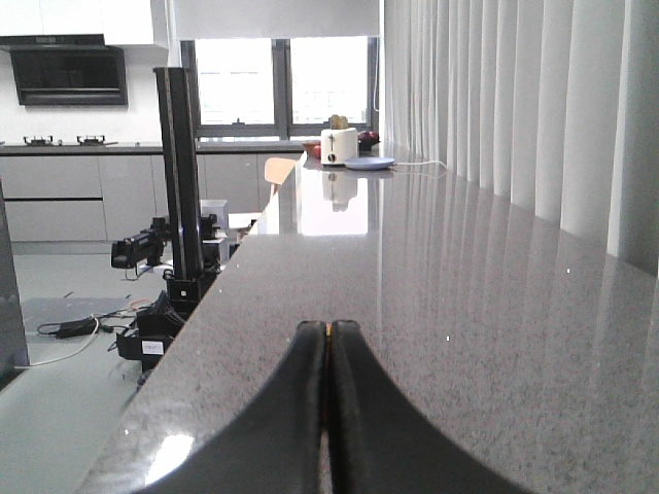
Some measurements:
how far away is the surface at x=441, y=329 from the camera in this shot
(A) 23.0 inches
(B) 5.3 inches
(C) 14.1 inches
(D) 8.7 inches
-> A
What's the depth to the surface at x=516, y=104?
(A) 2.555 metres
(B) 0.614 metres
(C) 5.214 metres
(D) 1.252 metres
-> D
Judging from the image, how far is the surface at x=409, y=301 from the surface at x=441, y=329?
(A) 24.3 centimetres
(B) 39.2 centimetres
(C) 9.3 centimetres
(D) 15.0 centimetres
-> C
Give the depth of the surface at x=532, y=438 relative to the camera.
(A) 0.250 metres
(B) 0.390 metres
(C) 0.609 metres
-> B
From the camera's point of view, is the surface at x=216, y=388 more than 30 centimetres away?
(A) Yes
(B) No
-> A
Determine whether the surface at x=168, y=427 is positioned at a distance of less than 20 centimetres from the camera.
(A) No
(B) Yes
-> A
